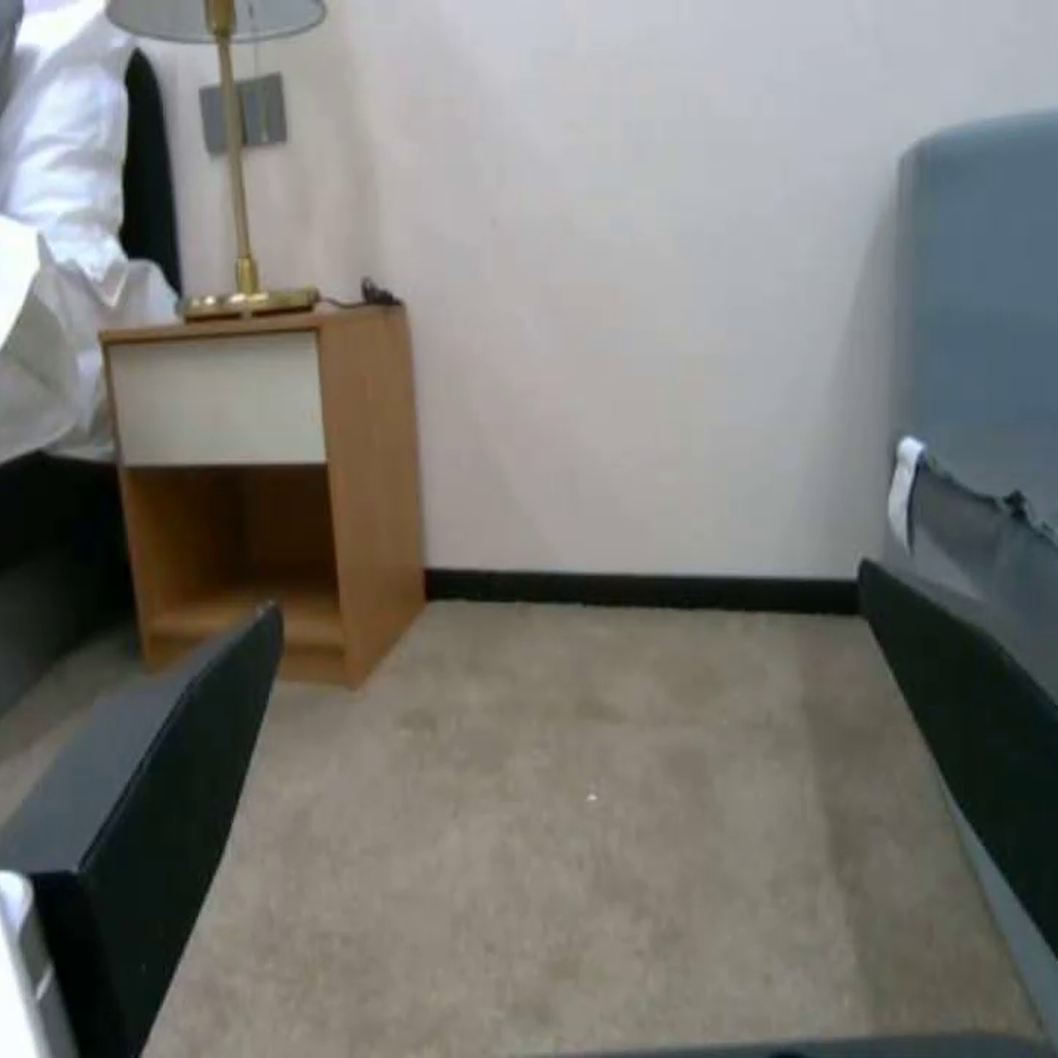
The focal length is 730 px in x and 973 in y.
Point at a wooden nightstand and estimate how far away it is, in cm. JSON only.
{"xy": [263, 431], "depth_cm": 107.7}
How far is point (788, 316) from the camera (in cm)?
117.8
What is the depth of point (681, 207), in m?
1.191
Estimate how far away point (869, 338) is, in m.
1.153
